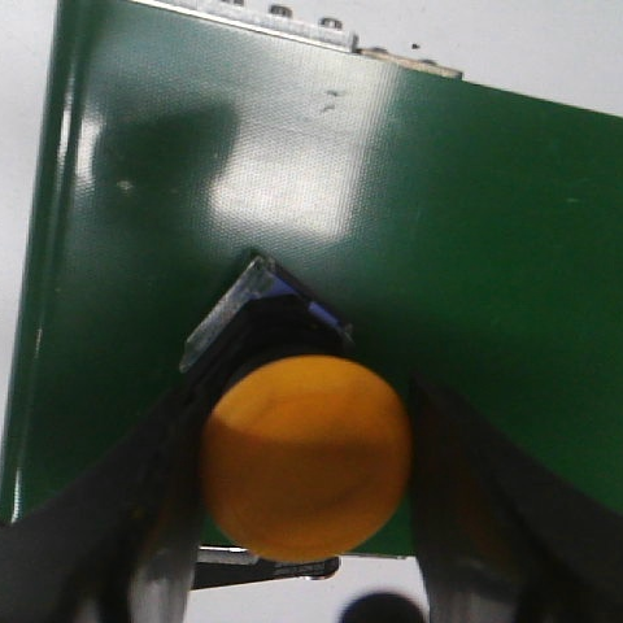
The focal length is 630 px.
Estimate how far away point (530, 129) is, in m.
0.190
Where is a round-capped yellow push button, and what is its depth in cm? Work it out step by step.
Position in the image: (305, 460)
Opposite edges: (201, 458), (409, 458)
Size in pixels = 409 - 201 = 208 px
Actual size ≈ 3.8 cm
Distance = focal length · actual size / size in pixels = 630 · 3.8 / 208 = 11.5 cm
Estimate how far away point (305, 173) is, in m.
0.181
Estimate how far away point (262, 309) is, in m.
0.168
